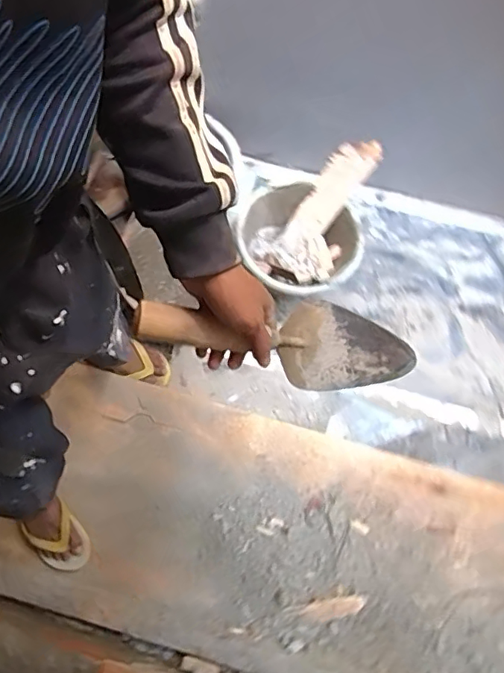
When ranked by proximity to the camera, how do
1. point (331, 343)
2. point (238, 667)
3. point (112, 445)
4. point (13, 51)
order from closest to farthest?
1. point (13, 51)
2. point (331, 343)
3. point (238, 667)
4. point (112, 445)

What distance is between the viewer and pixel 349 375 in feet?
1.845

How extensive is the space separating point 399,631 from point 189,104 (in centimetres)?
111.0

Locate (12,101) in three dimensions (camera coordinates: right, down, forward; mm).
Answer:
(-107, -105, 234)

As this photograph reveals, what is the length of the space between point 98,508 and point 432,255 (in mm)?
1018

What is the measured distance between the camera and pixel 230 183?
0.430 metres

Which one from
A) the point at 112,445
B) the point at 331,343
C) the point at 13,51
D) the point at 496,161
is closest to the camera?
the point at 13,51

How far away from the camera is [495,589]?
1151 millimetres

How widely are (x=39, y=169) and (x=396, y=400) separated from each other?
117.3 centimetres

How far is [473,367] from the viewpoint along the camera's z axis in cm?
135.5

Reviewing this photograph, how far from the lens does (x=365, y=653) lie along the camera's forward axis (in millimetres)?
1124

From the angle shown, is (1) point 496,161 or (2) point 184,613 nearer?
(2) point 184,613

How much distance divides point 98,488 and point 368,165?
921 mm

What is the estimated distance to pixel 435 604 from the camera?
3.774ft

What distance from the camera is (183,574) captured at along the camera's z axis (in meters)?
1.146

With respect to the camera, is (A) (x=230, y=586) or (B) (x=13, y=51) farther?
(A) (x=230, y=586)

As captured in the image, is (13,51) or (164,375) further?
(164,375)

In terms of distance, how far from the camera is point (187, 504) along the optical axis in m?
1.179

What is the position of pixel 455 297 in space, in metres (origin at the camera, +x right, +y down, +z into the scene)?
(0.491, -0.096, 1.414)

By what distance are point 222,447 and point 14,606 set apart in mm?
536

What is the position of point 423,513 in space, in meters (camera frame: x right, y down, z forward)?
(0.352, 0.370, 1.192)

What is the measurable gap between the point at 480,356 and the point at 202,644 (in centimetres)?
89.5

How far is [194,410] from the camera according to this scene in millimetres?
1241
